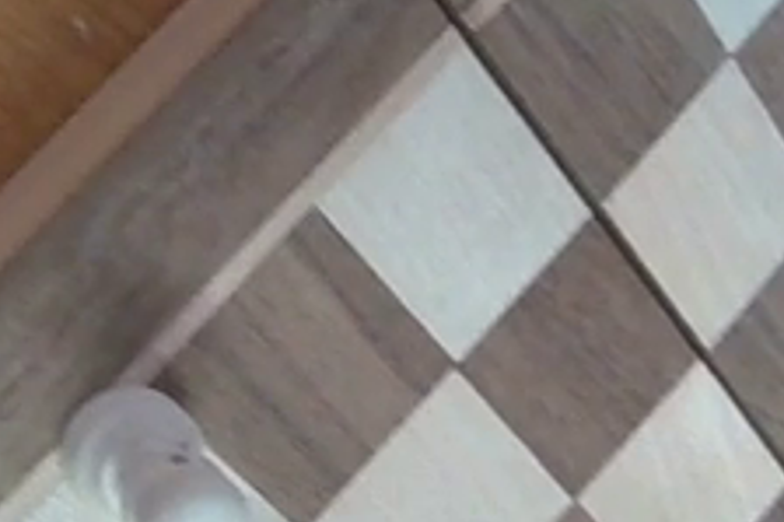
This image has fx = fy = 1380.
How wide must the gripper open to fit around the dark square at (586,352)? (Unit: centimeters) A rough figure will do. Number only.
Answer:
3
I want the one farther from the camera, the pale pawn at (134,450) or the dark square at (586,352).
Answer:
dark square
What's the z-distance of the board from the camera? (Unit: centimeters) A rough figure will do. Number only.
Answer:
19
